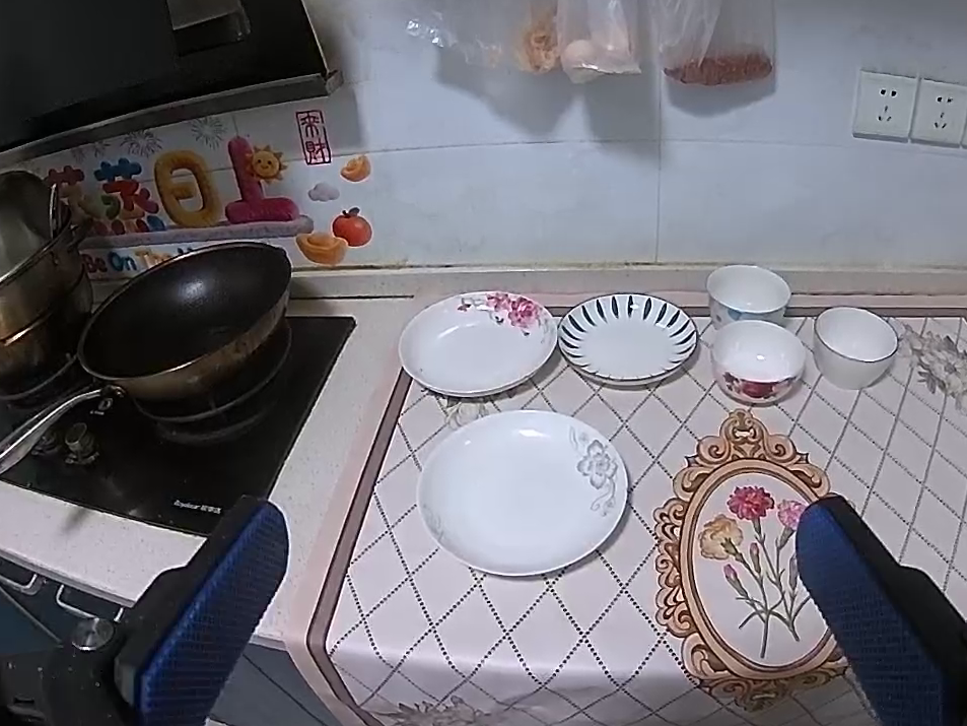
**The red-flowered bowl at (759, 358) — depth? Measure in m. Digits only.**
0.704

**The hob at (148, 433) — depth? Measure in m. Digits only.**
0.694

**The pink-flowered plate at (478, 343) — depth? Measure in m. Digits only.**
0.823

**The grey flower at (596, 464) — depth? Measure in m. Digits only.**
0.624

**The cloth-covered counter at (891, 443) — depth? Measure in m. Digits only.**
0.618

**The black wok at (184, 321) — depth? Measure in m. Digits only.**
0.778

